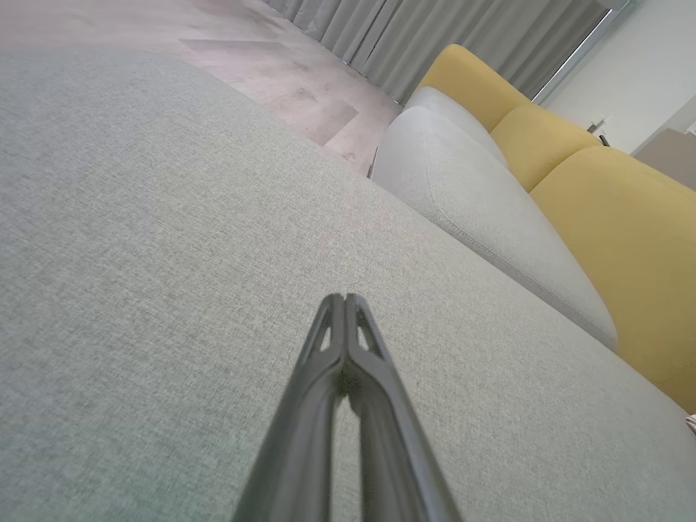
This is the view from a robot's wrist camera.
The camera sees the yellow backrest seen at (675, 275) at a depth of 0.778 meters.
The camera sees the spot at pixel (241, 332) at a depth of 0.166 meters.
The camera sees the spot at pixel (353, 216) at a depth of 0.308 meters.
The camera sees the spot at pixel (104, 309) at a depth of 0.140 meters.
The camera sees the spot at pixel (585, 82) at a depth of 2.490 meters.
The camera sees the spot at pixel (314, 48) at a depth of 2.968 meters.
